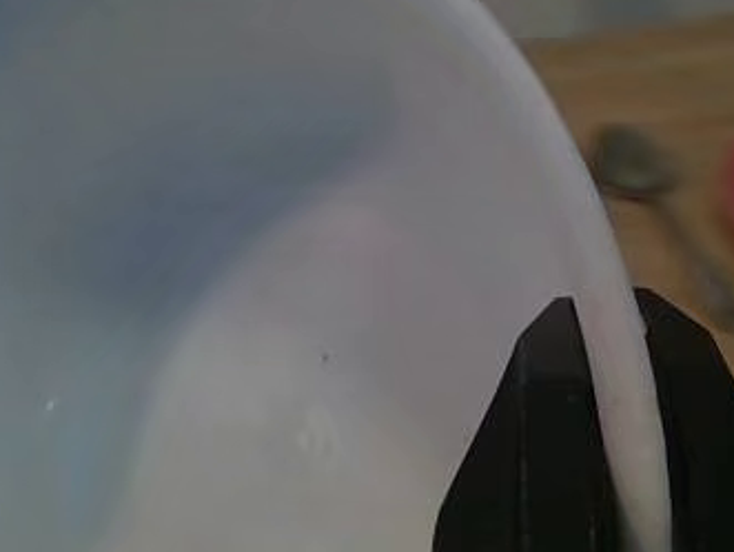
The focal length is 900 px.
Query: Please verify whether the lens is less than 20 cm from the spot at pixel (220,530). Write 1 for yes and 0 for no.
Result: 1
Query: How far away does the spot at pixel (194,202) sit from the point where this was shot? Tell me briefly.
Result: 14.9 cm or so.
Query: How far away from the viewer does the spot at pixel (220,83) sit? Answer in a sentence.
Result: It's 13.2 cm away.
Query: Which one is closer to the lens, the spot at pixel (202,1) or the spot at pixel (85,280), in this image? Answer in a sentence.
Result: The nearer one is the spot at pixel (202,1).
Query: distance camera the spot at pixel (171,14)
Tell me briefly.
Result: Looks like 12.6 cm.
